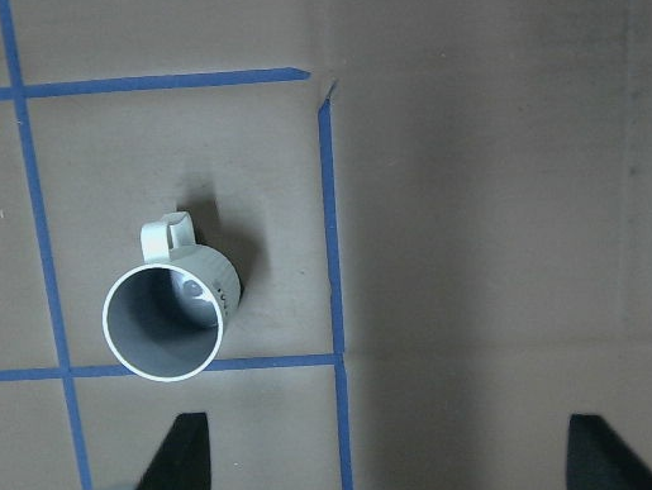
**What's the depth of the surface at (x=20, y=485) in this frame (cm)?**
54.6 cm.

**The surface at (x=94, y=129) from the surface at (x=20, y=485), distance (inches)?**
13.2 in.

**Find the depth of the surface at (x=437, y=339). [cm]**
50.2 cm.

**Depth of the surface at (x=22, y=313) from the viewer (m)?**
0.505 m.

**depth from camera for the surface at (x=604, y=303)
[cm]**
49.2 cm.

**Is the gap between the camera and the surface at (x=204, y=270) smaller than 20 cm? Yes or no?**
No.

